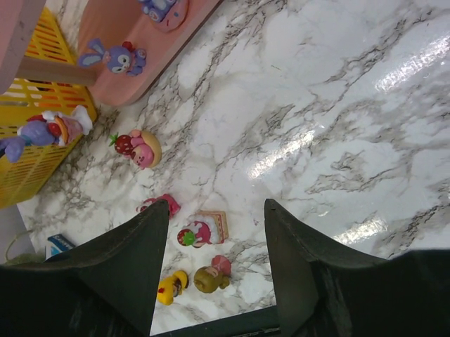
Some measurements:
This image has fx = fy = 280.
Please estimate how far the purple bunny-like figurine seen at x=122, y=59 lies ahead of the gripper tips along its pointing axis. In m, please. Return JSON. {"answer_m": 0.257}
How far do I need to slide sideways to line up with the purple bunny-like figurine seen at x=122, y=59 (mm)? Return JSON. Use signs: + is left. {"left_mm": 126}
